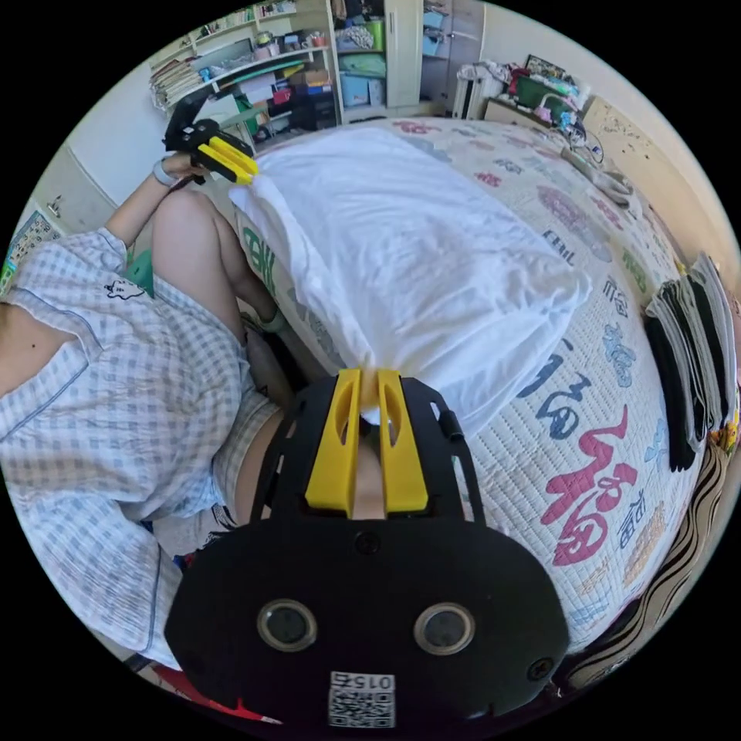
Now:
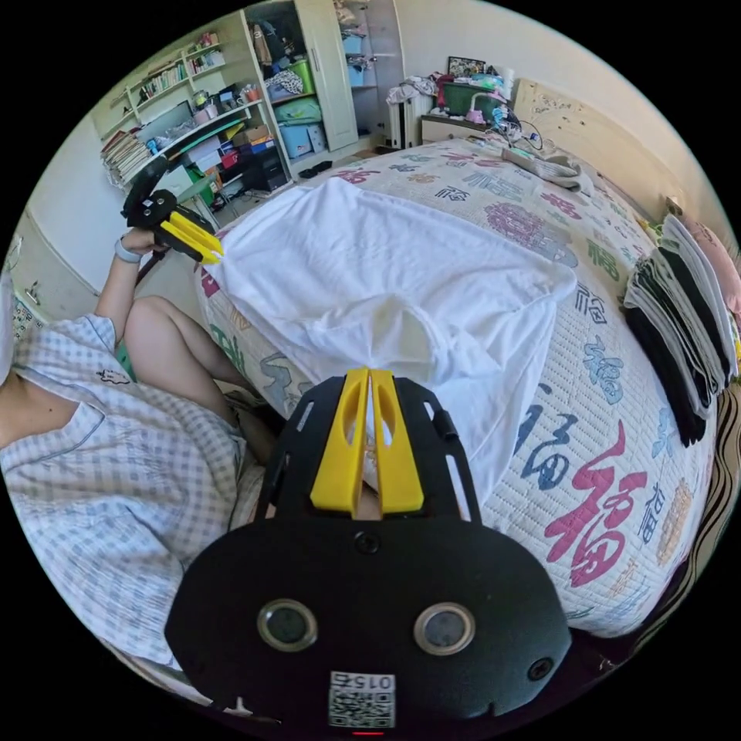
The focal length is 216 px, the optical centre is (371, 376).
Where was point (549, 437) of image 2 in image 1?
[565, 388]
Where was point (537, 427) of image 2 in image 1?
[556, 374]
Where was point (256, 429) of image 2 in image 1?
[262, 351]
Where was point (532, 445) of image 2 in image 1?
[550, 389]
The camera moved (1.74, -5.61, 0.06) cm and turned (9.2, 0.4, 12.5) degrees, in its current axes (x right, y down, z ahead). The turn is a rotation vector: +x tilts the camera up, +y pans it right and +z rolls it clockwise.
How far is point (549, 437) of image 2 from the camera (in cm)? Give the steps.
Same point in image 1: (565, 388)
Lens distortion: too large to triangulate
Depth ~ 14.6 cm
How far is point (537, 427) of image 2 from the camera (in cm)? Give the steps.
Same point in image 1: (556, 374)
Lens distortion: too large to triangulate
Depth ~ 15.2 cm
